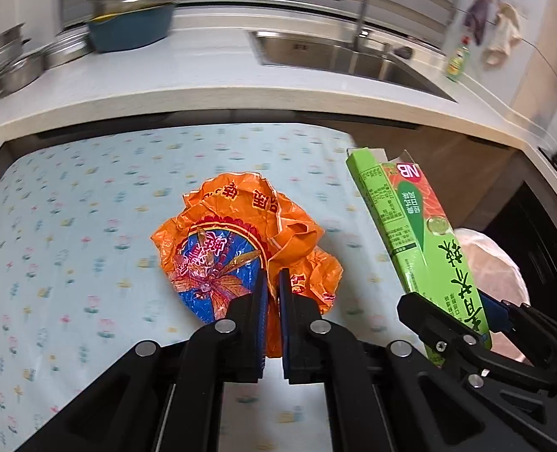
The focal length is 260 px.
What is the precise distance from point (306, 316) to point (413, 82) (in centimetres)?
88.0

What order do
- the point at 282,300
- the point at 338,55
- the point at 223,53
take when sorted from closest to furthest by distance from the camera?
1. the point at 282,300
2. the point at 223,53
3. the point at 338,55

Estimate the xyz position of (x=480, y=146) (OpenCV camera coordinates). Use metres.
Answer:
(0.616, -0.227, 0.586)

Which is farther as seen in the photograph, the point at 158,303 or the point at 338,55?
the point at 338,55

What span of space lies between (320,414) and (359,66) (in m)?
0.97

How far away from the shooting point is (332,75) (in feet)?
1.49

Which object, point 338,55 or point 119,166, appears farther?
point 338,55

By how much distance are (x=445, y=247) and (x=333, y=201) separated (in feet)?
0.62

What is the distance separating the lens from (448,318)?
9.9 centimetres

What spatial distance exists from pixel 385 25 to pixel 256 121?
35.21 inches

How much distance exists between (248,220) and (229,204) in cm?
1.7

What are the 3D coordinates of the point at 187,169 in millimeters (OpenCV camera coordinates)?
(-122, -74, 326)

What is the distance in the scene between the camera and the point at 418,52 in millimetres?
841

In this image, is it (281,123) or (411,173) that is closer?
(411,173)

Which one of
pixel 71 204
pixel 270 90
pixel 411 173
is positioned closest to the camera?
pixel 411 173

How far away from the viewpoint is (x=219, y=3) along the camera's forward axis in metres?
0.64

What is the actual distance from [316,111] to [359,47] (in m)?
0.56

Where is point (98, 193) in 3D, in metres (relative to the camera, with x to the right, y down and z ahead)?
(-0.237, -0.040, 0.282)

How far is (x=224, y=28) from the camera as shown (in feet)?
2.21

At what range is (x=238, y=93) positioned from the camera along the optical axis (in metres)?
0.37

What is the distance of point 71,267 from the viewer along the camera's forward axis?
21.4cm

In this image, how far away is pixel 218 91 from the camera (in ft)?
1.18

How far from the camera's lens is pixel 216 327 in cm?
8.0
